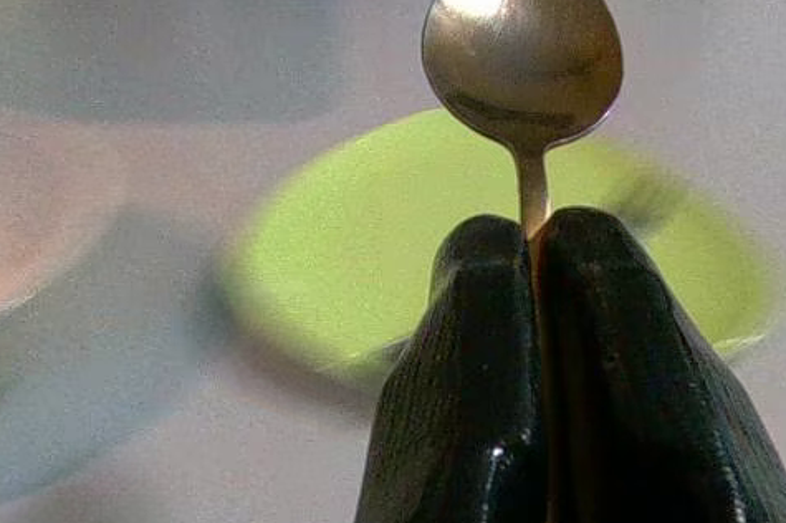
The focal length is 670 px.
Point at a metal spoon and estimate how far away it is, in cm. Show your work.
Pixel: (518, 33)
Endpoints: (462, 120), (613, 24)
Apparent size = sqrt((613 - 462)^2 + (120 - 24)^2) = 179 px
Actual size ≈ 3.5 cm
Depth = focal length * actual size / apparent size = 670 * 3.5 / 179 = 13.1 cm
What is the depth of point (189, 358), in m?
0.245
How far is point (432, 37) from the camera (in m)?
0.126
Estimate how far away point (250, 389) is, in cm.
23.5
